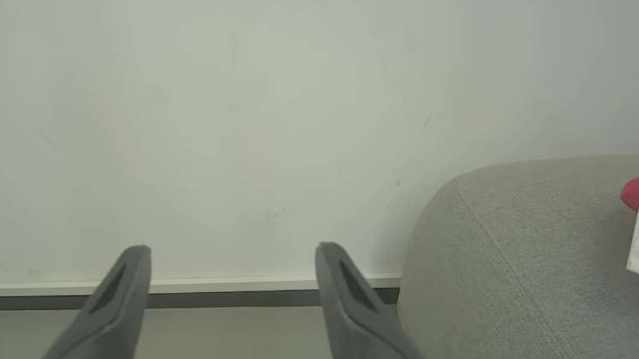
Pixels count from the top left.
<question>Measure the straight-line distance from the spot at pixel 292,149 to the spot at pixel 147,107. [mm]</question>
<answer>240mm</answer>
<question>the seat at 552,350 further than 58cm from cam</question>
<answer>no</answer>
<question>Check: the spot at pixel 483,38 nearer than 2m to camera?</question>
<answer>yes</answer>
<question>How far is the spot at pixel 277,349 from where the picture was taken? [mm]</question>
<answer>720mm</answer>
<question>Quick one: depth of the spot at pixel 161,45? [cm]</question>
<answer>60.8cm</answer>
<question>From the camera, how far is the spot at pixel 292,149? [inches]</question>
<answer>27.0in</answer>
